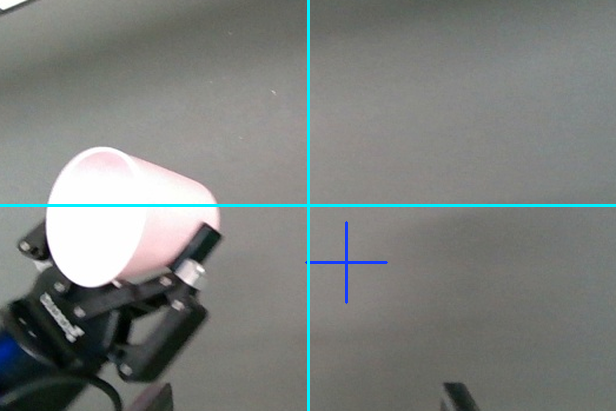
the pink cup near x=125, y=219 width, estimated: 88 millimeters.
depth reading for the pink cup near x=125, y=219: 289 millimeters.
